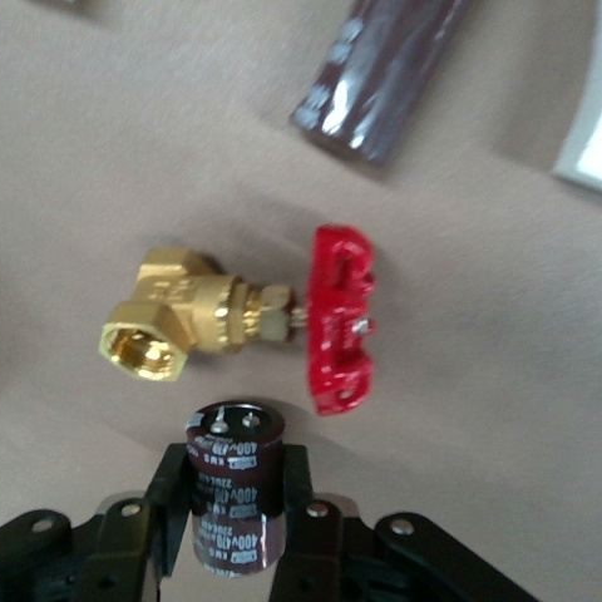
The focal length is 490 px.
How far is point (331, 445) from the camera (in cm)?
17.1
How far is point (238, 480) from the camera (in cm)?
14.3
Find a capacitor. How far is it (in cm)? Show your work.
Position in the image: (233, 483)
Endpoints: (235, 400), (235, 576)
Size in pixels = 576 - 400 = 176 px
Actual size ≈ 5.4 cm
Depth = focal length * actual size / size in pixels = 490 * 5.4 / 176 = 15.0 cm
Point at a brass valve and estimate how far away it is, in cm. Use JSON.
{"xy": [238, 327], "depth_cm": 13.3}
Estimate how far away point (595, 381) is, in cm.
15.3
